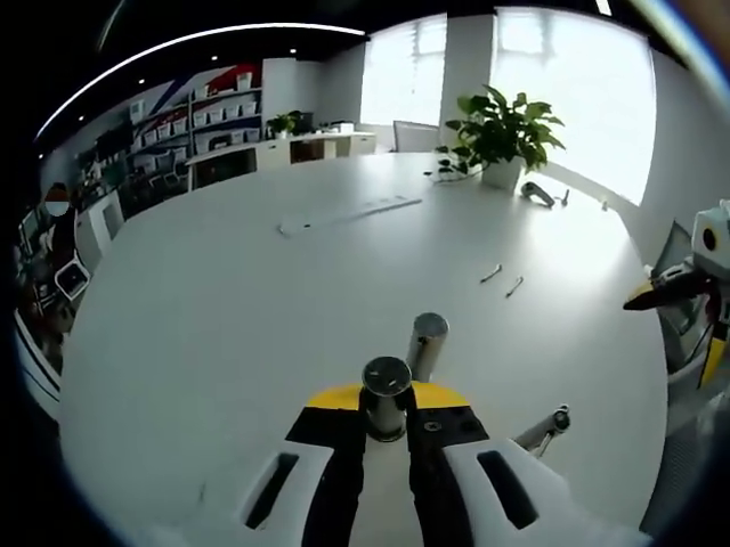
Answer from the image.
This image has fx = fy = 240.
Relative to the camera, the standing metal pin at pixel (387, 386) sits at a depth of 3.6 inches.
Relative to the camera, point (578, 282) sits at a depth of 11.7 inches.
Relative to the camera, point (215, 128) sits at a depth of 120.4 inches.
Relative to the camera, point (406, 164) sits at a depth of 33.7 inches.
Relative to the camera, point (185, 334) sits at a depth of 7.0 inches.
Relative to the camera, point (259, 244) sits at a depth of 12.5 inches.
